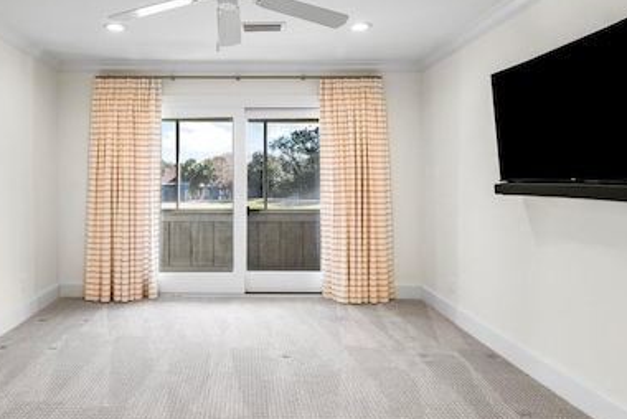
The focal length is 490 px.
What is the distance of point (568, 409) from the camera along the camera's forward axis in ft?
9.58

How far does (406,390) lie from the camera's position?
10.0ft

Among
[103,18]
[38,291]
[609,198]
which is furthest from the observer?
[38,291]

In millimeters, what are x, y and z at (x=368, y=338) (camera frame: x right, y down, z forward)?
(396, 983, 3927)

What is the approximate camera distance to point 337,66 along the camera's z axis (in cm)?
493

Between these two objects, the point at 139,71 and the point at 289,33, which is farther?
the point at 139,71

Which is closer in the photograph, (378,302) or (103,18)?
(103,18)

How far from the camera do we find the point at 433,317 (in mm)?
4576

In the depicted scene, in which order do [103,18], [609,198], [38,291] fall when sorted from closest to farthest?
[609,198]
[103,18]
[38,291]

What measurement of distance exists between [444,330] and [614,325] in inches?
63.9

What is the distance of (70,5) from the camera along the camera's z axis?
2987 mm

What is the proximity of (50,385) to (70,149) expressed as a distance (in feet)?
8.59

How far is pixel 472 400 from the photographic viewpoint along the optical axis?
2.98 meters

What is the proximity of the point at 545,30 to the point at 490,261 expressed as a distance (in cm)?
165

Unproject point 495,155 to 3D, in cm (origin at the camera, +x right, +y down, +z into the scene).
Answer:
(128, -40, 371)

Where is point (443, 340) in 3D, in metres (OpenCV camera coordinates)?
(0.95, 0.98, 3.97)

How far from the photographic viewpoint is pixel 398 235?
5148 mm

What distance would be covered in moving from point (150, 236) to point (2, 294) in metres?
1.47

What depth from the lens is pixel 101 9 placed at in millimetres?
3066

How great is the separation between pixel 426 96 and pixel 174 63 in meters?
2.54

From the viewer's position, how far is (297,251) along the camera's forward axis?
204 inches

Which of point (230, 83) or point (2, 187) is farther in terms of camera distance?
point (230, 83)

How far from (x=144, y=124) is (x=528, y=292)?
3541 mm
